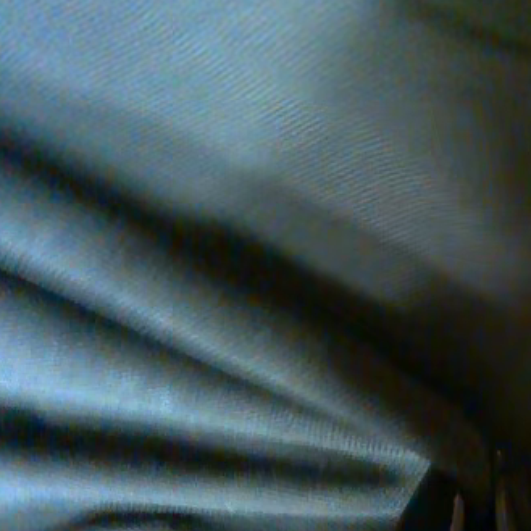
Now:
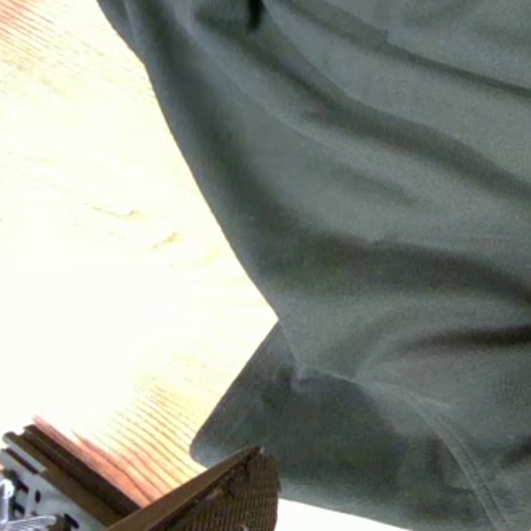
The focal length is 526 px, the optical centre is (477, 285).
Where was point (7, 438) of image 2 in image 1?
out of view
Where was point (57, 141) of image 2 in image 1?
out of view
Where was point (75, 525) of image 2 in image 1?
out of view
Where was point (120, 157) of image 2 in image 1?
out of view
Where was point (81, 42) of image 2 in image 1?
out of view
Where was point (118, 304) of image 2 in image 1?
out of view
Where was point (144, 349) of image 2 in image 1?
out of view
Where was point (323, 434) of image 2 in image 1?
out of view
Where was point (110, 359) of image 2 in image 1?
out of view
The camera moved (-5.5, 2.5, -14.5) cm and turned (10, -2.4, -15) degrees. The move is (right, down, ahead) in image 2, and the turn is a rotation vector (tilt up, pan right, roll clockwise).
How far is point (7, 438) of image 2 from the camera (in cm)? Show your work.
Same point in image 1: out of view, so can't triangulate
Depth ~ 39.0 cm
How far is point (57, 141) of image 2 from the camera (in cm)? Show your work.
Same point in image 1: out of view, so can't triangulate
Depth ~ 35.3 cm
